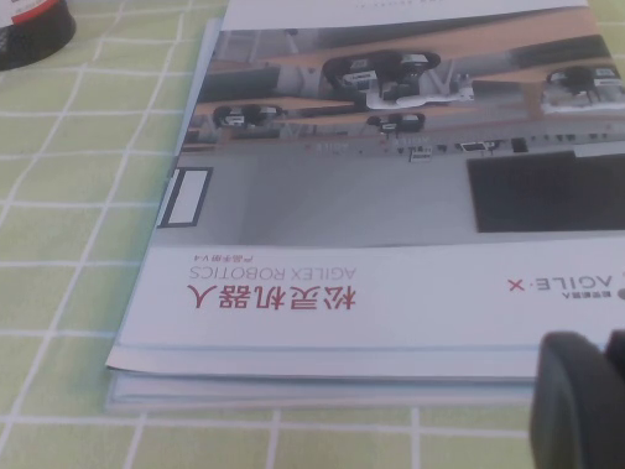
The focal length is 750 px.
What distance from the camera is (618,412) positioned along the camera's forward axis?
9.1 cm

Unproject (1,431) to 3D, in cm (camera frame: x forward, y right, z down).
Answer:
(26.1, -10.9, 6.9)

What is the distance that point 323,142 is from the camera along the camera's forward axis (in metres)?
0.36

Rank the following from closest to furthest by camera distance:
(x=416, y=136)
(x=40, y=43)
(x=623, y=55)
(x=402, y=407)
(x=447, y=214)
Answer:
1. (x=402, y=407)
2. (x=447, y=214)
3. (x=416, y=136)
4. (x=623, y=55)
5. (x=40, y=43)

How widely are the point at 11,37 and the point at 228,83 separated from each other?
0.473ft

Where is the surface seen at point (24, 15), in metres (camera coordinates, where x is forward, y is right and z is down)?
(0.446, -0.170, -0.129)

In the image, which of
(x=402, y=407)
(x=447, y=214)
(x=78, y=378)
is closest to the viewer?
(x=402, y=407)

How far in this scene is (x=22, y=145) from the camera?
1.293ft

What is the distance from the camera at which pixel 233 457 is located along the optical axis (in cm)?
24.5

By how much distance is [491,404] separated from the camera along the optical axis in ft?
0.83

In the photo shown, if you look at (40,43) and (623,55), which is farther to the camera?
(40,43)

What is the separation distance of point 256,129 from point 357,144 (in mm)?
51

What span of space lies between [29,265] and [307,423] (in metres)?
0.15

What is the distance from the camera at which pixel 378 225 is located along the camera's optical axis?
31.2 centimetres

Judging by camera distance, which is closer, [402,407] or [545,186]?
[402,407]

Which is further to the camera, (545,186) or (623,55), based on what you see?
(623,55)

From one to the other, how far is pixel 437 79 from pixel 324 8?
10.8 cm

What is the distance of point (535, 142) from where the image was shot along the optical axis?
34.4 cm

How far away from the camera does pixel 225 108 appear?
0.39m

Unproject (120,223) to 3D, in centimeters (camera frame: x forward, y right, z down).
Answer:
(34.0, -8.7, -0.5)

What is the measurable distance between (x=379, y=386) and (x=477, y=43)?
23.0 centimetres

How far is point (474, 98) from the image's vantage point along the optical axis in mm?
375
